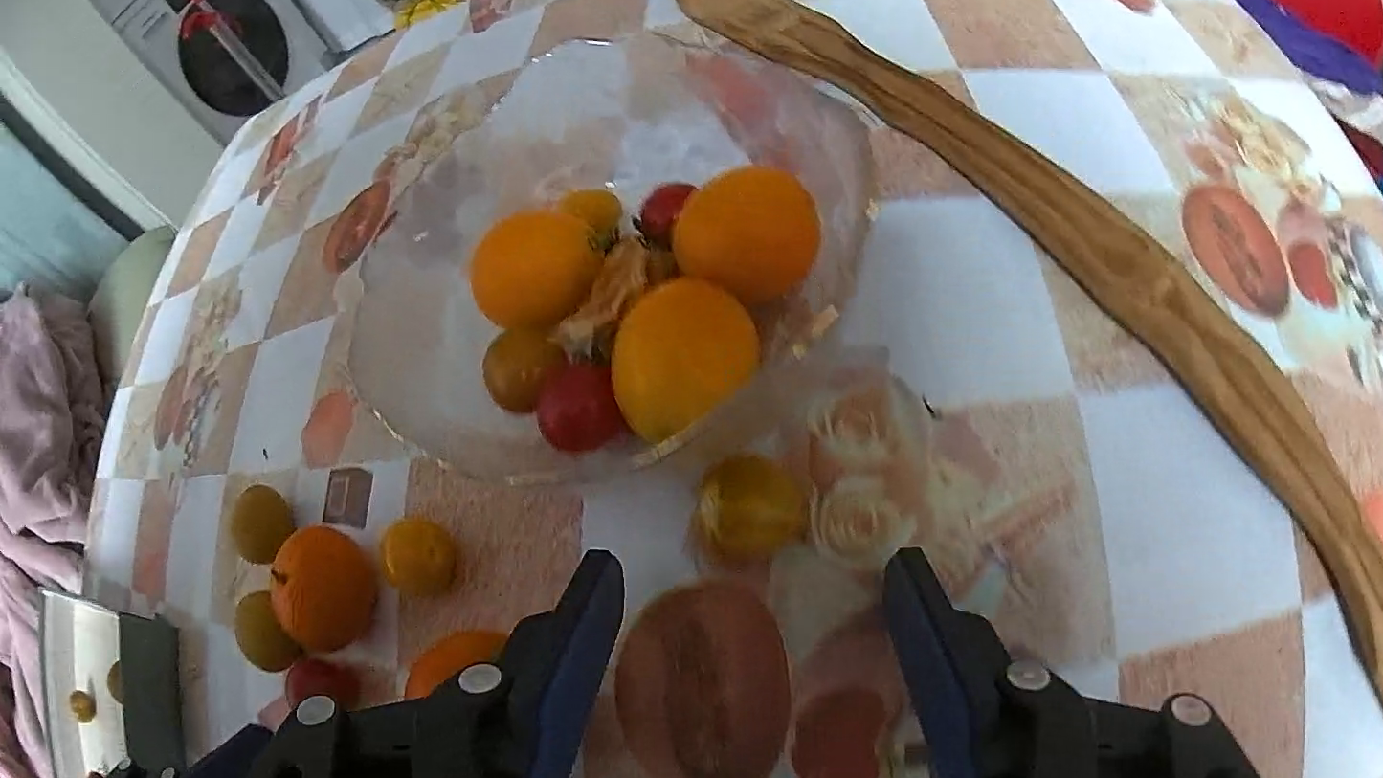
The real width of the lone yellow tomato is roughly 1.0 in.
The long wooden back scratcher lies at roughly 5.0 in from the camera.
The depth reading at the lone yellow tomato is 4.7 in.
